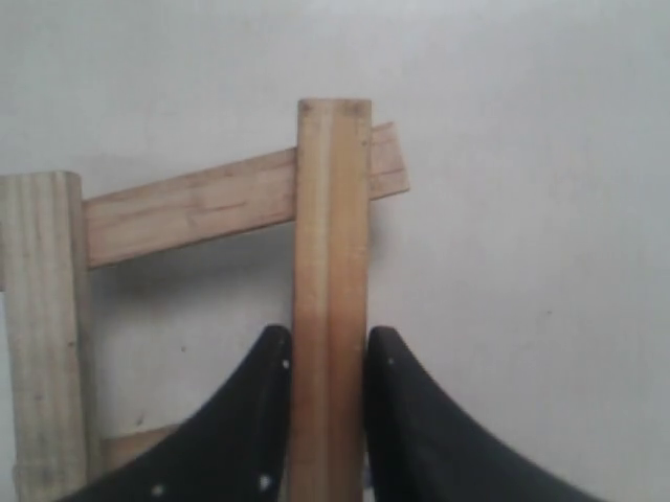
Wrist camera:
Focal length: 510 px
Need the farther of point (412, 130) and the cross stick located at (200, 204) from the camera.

Point (412, 130)

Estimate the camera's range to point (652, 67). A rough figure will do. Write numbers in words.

One hundred fifty-seven millimetres

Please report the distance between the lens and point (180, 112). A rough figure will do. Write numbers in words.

One hundred sixty millimetres

